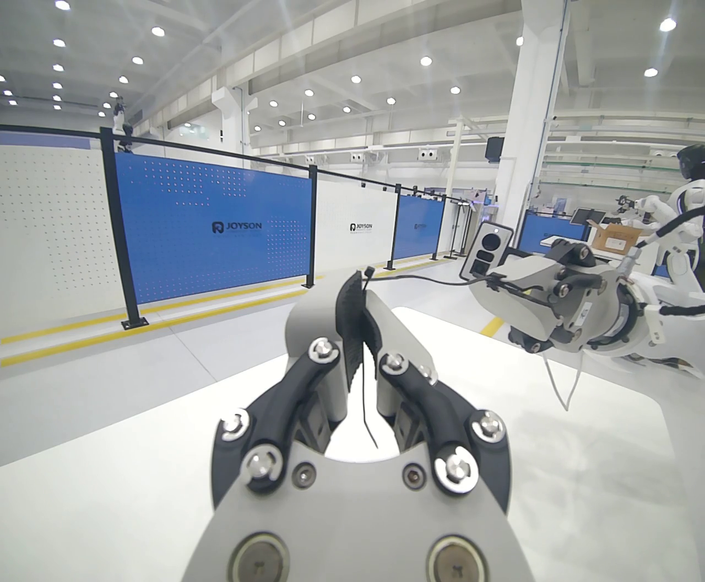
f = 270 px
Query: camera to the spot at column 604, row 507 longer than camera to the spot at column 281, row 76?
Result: nope
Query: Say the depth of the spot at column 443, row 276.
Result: 3.47 m
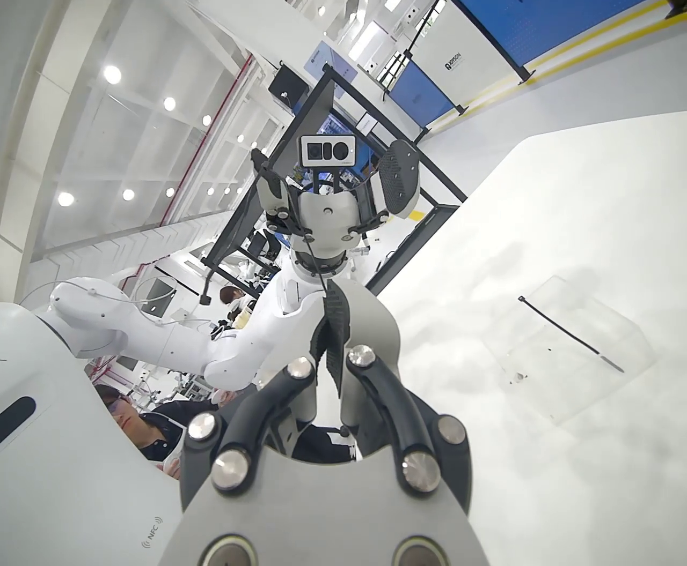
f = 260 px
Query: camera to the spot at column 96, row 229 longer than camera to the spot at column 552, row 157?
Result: yep
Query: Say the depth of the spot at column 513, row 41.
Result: 2.23 m
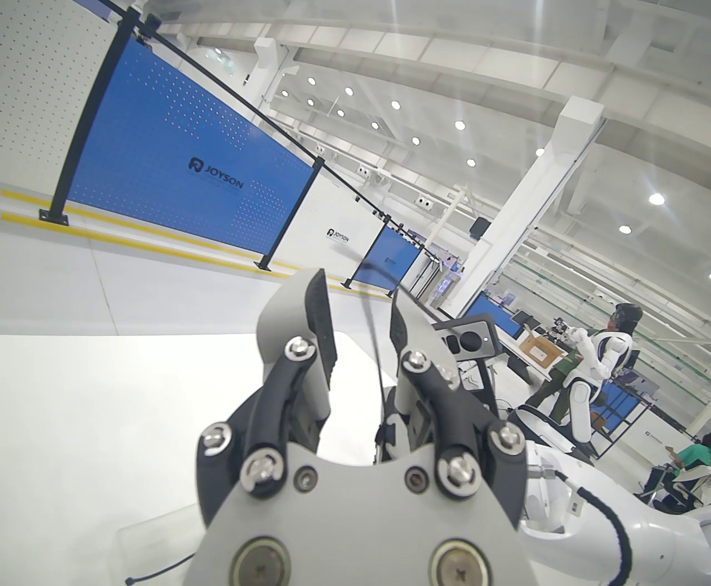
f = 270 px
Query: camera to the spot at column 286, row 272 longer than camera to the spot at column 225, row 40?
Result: nope
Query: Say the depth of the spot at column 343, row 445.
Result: 0.41 m
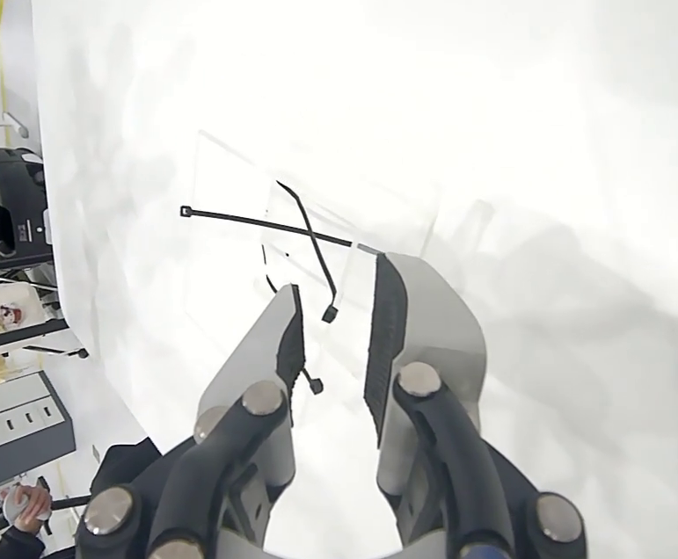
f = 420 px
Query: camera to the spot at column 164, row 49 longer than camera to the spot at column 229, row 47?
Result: yep
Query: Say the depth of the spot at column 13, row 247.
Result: 1.88 m
